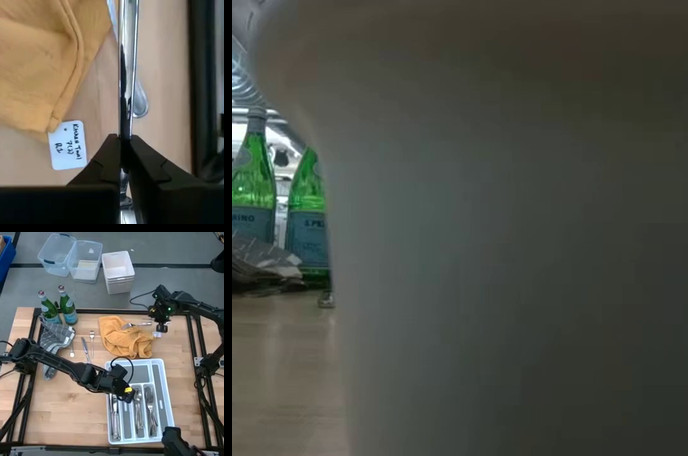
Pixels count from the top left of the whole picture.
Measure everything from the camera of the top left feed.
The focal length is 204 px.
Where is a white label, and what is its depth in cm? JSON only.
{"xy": [70, 146], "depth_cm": 19.7}
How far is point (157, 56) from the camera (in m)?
0.21
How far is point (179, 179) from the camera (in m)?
0.06
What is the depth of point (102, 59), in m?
0.20
